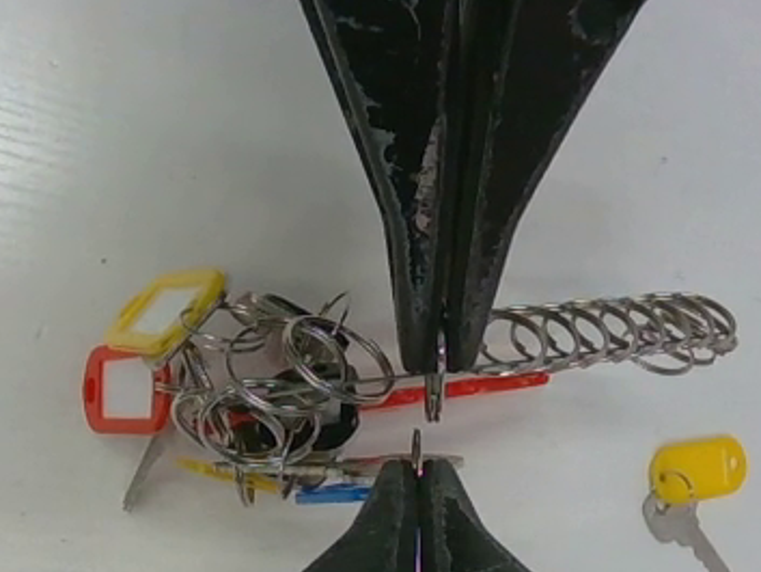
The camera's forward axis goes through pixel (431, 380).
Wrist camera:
Hey, could you tell me where the red-tagged key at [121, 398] sits relative to the gripper camera? Give me x, y, z in inches, with the axes defined as x right, y down, z forward.
[-3.0, 0.2, 8.0]
Camera-frame coordinates of the yellow tag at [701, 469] (x right, y down, z forward), in inches?
[4.0, 1.3, 12.3]
